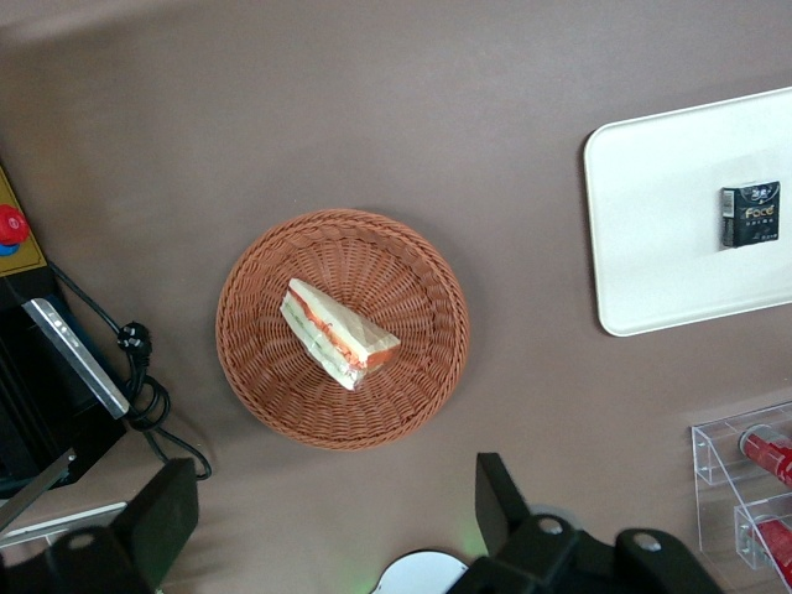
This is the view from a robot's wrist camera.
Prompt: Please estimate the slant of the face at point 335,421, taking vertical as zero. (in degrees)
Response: 38°

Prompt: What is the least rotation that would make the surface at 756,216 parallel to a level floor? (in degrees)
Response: 4°

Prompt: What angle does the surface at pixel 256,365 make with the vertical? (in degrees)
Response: 38°

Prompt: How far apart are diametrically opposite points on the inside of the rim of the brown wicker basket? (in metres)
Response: 0.273 m

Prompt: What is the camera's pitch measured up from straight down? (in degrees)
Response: 14°

